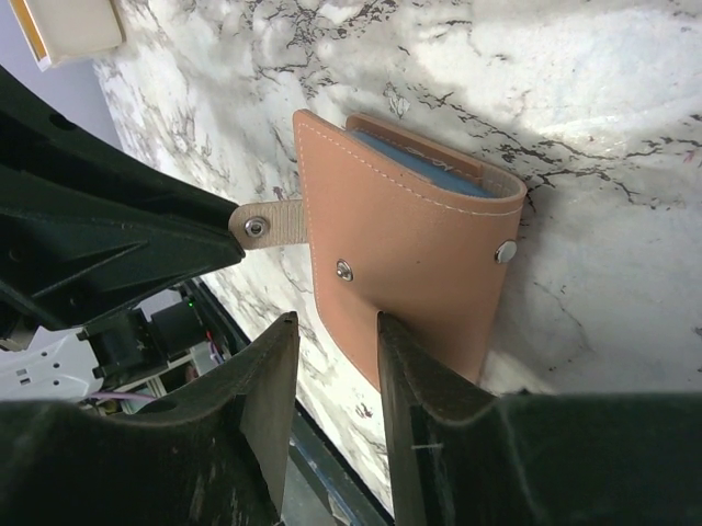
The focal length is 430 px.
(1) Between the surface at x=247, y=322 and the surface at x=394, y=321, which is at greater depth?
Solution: the surface at x=247, y=322
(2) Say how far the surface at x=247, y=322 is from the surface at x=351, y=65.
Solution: 31.8 cm
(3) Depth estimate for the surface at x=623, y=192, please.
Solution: 8.9 cm
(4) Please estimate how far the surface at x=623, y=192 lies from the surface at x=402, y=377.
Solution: 6.0 cm
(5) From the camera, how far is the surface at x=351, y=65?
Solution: 14.3 cm
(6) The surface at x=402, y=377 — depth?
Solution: 8.8 cm
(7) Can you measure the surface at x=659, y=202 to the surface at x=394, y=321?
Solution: 7.3 cm
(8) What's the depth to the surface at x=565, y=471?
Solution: 3.0 cm
